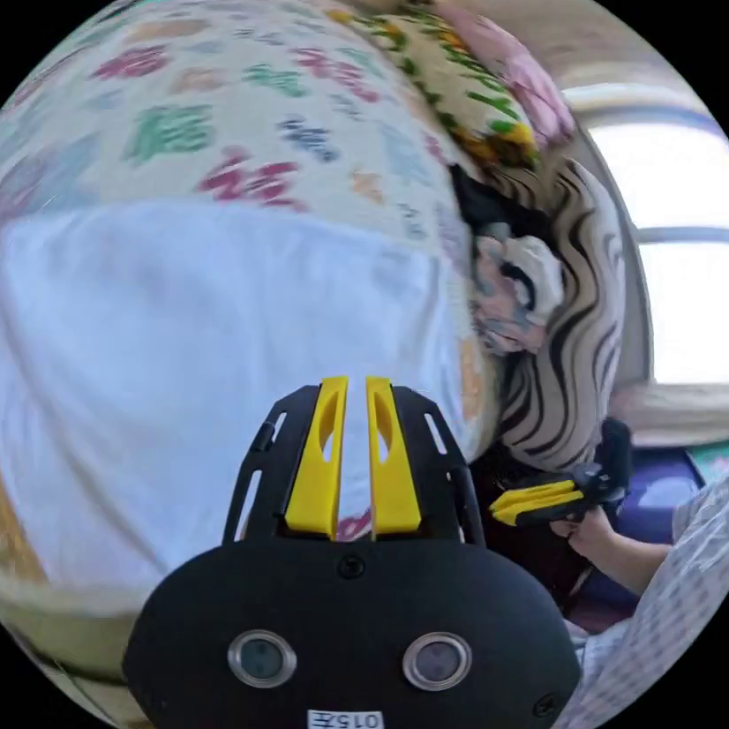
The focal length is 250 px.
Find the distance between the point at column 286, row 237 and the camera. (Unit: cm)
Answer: 22.1 cm, roughly.
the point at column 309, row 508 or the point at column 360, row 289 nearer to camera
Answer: The point at column 309, row 508 is nearer the lens.
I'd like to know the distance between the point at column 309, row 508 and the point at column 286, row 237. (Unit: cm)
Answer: I get 23.8 cm.
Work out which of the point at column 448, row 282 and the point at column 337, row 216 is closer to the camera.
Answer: The point at column 337, row 216.
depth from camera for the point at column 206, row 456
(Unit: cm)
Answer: It's 17.0 cm away.
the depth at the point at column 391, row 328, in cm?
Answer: Looks like 31.4 cm.
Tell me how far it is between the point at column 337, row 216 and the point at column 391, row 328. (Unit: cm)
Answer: Somewhere around 15.3 cm.
